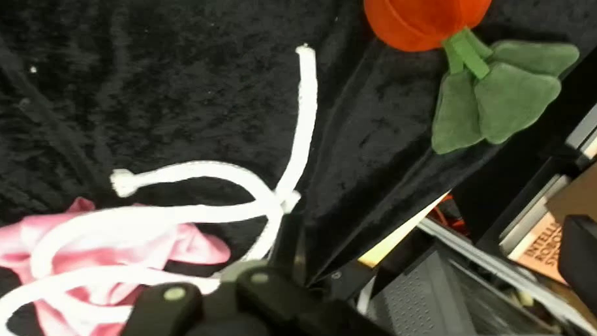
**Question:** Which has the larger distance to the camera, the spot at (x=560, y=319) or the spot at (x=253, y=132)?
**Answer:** the spot at (x=560, y=319)

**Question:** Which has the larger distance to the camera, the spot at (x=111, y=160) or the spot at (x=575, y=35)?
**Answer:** the spot at (x=111, y=160)

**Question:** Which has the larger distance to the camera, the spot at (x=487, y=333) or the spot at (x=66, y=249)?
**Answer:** the spot at (x=487, y=333)

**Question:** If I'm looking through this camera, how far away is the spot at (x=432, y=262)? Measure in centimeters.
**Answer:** 134.5 cm

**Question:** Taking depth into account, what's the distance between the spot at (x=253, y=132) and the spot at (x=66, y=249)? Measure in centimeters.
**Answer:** 17.2 cm

